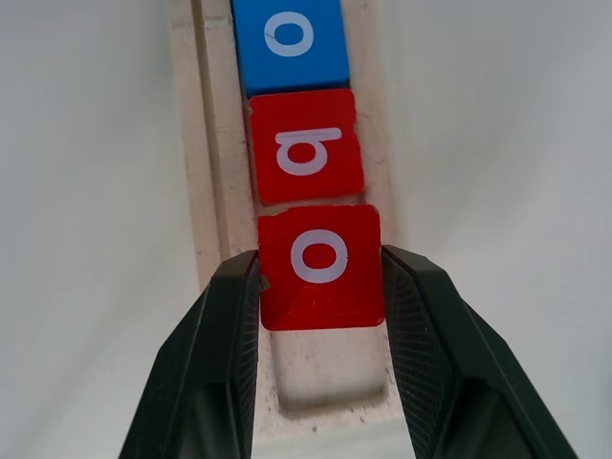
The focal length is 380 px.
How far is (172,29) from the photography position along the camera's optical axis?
0.11 metres

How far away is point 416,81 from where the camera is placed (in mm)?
119

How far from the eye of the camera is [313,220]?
0.10 metres

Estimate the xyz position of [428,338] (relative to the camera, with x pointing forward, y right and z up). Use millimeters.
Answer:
(66, 22, -19)

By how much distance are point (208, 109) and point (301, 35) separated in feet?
0.11

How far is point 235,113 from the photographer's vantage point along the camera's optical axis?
11.2 centimetres

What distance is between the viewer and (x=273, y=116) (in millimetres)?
108

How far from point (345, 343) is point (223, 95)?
0.271 feet

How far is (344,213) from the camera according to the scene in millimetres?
97

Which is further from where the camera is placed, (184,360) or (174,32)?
(174,32)

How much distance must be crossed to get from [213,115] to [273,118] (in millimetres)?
19

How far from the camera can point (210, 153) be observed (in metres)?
0.11

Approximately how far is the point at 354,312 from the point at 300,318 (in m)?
0.01

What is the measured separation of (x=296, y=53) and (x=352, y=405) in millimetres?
106

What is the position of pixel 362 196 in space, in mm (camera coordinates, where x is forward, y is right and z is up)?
(114, 19, 10)

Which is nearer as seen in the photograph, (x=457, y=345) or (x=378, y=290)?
(x=457, y=345)

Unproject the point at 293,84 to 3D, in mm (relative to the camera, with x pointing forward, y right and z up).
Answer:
(109, -2, 42)

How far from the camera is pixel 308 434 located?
11.2cm

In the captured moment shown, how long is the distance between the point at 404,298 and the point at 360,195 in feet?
0.14

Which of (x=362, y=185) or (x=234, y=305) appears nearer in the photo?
(x=234, y=305)

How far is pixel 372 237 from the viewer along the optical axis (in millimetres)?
97
